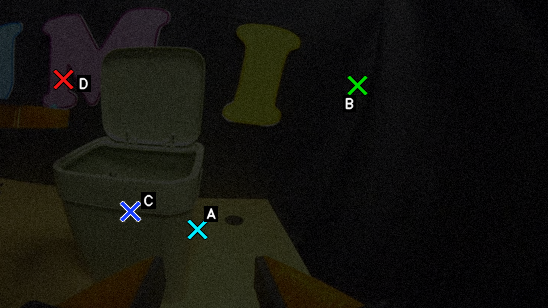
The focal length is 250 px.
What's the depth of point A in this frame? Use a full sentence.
As far as I can tell, point A is 57.8 centimeters from the camera.
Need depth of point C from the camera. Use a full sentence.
The camera sees point C at a depth of 24.4 centimeters.
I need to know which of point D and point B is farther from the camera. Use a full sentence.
Depth comparison of point D and point B: the farther is point B.
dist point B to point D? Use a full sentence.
The distance separating point B and point D is roughly 83.0 centimeters.
